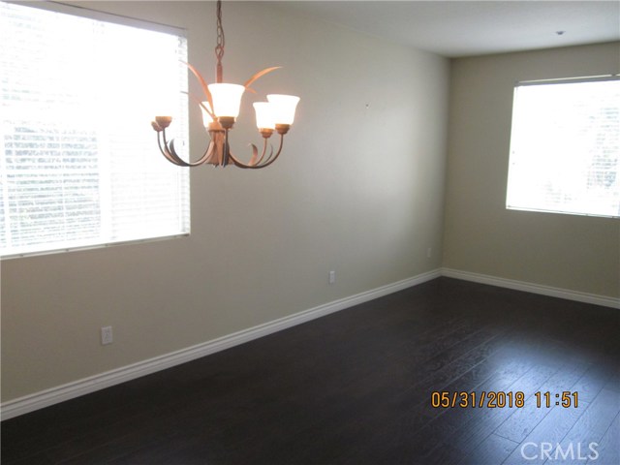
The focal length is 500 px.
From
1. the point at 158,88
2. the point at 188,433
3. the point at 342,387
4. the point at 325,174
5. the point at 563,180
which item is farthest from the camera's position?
the point at 563,180

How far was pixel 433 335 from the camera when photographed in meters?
4.06

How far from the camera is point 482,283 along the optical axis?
18.9ft

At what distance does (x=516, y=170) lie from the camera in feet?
17.7

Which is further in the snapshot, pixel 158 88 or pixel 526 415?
pixel 526 415

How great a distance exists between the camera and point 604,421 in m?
2.78

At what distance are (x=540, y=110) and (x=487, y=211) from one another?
119 cm

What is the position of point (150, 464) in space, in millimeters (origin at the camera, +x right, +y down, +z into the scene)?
(-745, 1085, 2326)

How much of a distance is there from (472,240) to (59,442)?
15.3 feet

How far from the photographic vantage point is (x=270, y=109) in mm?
2080

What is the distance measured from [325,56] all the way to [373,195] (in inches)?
55.6

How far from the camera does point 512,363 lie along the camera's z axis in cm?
354

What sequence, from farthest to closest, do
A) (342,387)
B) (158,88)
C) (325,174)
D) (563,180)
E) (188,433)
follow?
(563,180), (325,174), (342,387), (188,433), (158,88)

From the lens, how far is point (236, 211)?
3.64 metres

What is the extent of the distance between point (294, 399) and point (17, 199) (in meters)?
1.89

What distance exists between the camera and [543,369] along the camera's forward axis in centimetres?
346

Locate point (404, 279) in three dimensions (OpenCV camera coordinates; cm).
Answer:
(105, 52, 552)

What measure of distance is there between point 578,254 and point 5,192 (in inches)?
196

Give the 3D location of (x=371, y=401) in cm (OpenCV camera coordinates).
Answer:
(37, 101, 296)

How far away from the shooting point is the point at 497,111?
17.8ft

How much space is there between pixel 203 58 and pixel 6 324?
6.48 ft

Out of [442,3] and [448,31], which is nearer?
[442,3]

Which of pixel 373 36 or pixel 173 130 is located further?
pixel 373 36
